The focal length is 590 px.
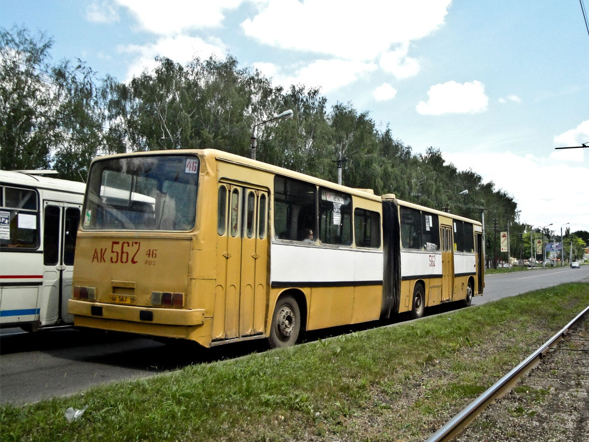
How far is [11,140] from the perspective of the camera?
1380 inches

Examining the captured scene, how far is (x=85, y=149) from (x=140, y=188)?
33472mm

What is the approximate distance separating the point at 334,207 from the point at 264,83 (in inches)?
1523

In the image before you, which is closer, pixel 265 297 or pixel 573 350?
pixel 265 297

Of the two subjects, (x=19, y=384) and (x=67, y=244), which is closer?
(x=19, y=384)

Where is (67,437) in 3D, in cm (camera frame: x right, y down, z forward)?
(-169, 161, 441)

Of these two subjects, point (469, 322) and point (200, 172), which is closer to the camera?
point (200, 172)

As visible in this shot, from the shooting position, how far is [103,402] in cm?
525

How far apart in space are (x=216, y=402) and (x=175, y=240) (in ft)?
8.94

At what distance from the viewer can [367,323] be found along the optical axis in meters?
14.8

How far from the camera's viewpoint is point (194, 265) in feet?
24.9

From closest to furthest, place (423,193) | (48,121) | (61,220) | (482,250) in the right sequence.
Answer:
(61,220)
(482,250)
(48,121)
(423,193)

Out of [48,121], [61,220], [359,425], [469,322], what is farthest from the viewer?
[48,121]

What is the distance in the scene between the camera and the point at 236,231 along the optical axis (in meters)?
8.41

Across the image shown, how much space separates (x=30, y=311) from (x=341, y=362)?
4.61 m

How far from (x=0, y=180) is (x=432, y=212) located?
11.6 m

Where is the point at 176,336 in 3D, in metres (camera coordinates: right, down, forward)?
(-1.49, 1.46, 7.49)

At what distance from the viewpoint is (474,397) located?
22.7 feet

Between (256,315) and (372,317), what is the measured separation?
4.84 meters

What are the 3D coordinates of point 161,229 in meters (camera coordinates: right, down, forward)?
(-1.78, 0.11, 7.92)

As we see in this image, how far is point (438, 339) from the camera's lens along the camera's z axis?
35.1ft

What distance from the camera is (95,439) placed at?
14.5ft

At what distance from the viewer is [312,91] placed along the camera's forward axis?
52688 millimetres
